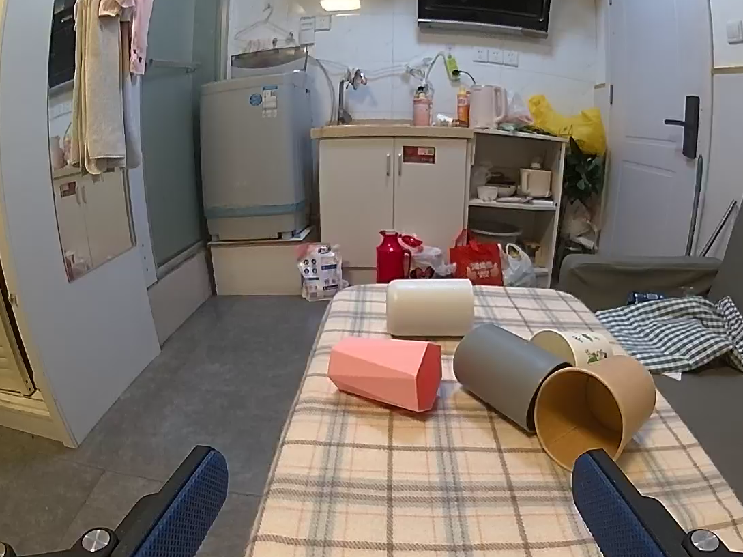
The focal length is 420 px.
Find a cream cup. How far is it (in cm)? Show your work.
Location: (430, 308)
Edge pixels: (386, 309), (474, 309)
Span in the image = 474 - 386 = 88 px
Actual span ≈ 10.4 cm
Depth = focal length · actual span / span in the image = 420 · 10.4 / 88 = 49.6 cm
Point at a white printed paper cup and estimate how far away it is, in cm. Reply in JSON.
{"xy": [574, 345], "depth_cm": 37.8}
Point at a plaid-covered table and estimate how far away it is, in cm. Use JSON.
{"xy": [415, 547], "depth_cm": 25.4}
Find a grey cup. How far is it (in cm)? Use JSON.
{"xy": [499, 373], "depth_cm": 36.3}
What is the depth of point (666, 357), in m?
0.83
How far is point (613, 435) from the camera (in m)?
0.35
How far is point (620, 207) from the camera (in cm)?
189.0
